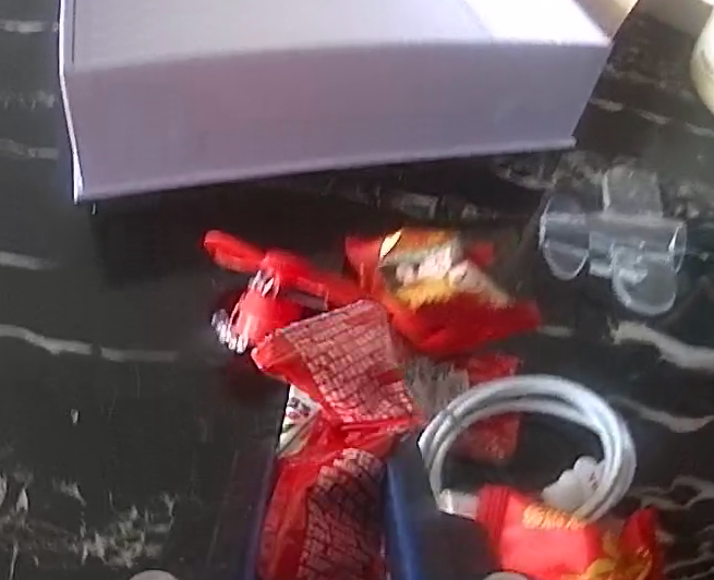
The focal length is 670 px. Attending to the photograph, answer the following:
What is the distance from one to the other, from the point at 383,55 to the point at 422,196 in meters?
0.063

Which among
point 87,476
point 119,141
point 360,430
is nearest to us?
point 360,430

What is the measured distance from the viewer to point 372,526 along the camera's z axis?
12.0 cm

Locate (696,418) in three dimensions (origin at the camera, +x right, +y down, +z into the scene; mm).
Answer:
(128, 48, 227)

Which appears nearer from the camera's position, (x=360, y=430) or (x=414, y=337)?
(x=360, y=430)

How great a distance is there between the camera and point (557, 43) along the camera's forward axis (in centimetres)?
23.9

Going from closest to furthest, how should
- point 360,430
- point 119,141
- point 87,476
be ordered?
point 360,430, point 87,476, point 119,141

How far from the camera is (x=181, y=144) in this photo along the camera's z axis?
0.240m

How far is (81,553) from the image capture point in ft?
0.544

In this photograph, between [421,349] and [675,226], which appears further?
[675,226]

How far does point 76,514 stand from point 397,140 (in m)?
0.182

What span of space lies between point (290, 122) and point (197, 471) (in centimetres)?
13.0

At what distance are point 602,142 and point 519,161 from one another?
57 mm

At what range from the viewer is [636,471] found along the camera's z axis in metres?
0.210

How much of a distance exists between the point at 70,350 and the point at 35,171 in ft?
0.286

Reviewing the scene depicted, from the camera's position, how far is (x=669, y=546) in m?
0.196

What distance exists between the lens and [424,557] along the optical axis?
89 mm

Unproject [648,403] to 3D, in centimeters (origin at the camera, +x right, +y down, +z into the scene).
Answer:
(10.7, 4.2, 22.7)

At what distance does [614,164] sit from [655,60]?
0.430 ft

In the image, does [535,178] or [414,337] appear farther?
[535,178]

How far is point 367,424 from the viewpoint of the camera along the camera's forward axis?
0.433 ft

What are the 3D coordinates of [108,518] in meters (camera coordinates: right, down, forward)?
(-0.070, 0.065, 0.173)

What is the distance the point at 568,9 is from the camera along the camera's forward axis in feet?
0.924
